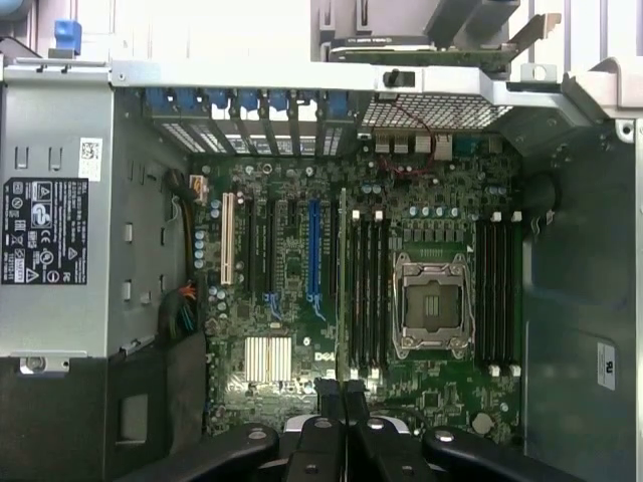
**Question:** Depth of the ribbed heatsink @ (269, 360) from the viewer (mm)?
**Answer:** It's 375 millimeters away.

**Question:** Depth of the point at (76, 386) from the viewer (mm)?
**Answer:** It's 231 millimeters away.

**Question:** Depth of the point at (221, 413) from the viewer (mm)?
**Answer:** It's 378 millimeters away.

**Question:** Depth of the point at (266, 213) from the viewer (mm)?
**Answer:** It's 380 millimeters away.

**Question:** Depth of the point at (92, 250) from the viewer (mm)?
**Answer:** It's 236 millimeters away.

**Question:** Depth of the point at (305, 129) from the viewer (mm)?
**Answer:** It's 302 millimeters away.

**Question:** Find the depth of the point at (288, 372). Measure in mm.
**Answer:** Roughly 374 millimeters.

